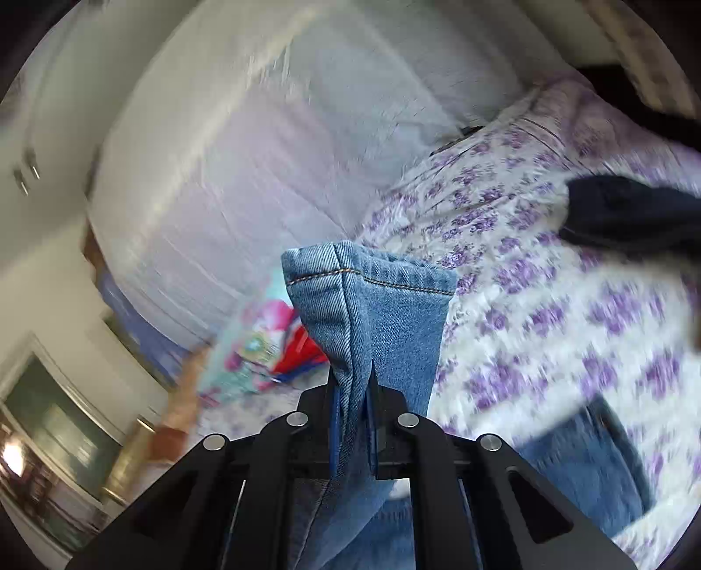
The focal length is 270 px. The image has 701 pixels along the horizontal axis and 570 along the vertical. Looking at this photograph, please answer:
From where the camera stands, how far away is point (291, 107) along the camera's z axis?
0.60 m

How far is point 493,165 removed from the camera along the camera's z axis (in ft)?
1.53

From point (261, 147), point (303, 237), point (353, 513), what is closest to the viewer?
point (353, 513)

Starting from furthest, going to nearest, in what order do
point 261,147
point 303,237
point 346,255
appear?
1. point 303,237
2. point 261,147
3. point 346,255

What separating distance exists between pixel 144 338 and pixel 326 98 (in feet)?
5.48

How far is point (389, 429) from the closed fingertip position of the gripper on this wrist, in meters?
0.06

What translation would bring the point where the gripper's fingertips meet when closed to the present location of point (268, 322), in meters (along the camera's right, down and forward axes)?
(-0.197, 0.017, 0.485)

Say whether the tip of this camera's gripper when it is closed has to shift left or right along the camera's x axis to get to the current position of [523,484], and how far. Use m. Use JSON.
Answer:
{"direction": "right", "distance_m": 0.042}

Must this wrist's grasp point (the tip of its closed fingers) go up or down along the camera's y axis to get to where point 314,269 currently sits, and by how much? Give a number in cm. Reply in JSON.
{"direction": "up", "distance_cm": 4.7}

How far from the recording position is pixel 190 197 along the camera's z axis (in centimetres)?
76.6

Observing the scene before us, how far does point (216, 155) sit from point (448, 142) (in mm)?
686

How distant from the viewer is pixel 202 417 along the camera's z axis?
705mm

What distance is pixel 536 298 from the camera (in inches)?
10.47

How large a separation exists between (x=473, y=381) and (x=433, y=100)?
0.62 metres

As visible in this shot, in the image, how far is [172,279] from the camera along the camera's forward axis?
37.55 inches

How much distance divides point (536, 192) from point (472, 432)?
0.43m

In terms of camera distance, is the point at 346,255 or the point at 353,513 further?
the point at 353,513

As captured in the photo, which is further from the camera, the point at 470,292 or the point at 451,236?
the point at 451,236

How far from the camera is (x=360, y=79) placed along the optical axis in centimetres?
50.3

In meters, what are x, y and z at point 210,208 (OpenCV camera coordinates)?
(-0.477, -0.305, 0.789)

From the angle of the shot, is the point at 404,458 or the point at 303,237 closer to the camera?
the point at 404,458

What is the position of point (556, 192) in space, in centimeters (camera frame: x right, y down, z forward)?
(36.4, -19.0, 34.9)

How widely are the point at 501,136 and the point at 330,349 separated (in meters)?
0.63

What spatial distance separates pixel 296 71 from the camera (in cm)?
53.0

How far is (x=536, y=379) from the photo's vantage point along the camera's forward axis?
0.20 m

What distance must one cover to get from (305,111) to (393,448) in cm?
77.6

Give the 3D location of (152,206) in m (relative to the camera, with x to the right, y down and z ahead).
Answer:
(-0.763, -0.354, 0.782)
